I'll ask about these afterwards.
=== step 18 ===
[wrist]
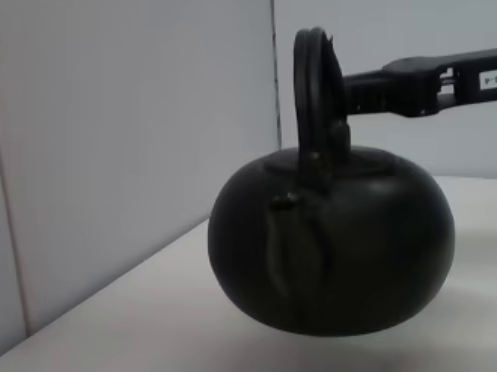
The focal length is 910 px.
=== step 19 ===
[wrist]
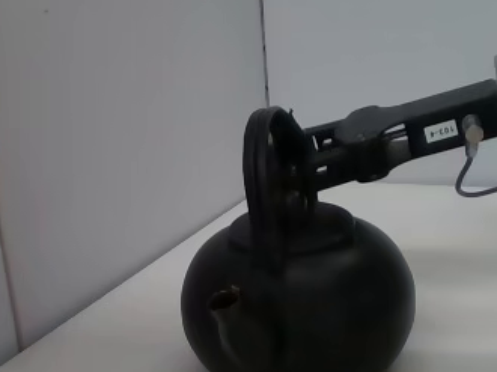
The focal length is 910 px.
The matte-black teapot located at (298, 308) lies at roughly 463 mm from the camera.
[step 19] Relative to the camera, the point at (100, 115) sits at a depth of 660 mm.
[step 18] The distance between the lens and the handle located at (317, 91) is 441 mm.
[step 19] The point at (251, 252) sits 474 mm from the camera.
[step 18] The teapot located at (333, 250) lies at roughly 425 mm from the camera.
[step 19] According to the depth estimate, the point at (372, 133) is 504 mm from the camera.
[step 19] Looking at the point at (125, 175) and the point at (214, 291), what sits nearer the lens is the point at (214, 291).
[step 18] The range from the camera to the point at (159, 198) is 731 mm.
